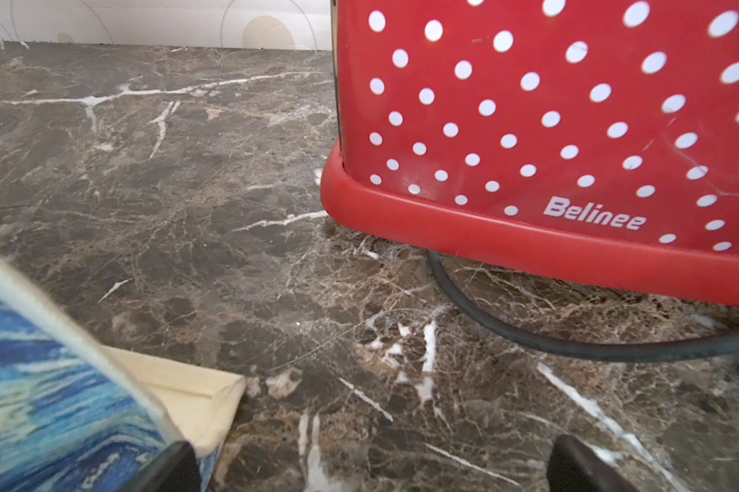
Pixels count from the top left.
Shift needed to aim at the red dotted toaster at (616, 104), excluding any forward motion (cm)? 8.6 centimeters right; 7.4 centimeters up
Tool tip moves 5.5 centimeters along its heading. Still short of the red dotted toaster at (616, 104) afterwards? Yes or no? yes
